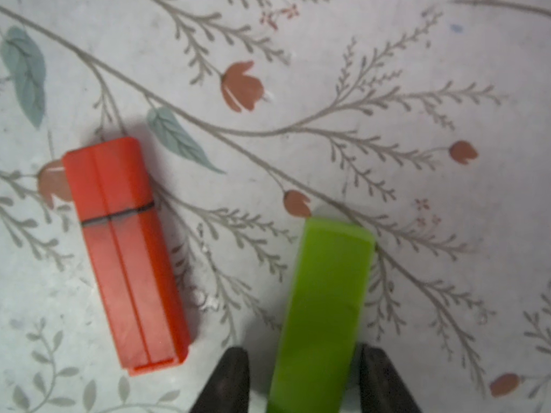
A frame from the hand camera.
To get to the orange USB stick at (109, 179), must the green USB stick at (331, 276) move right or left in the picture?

left

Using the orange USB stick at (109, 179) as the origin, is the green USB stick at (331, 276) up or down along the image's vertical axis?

down

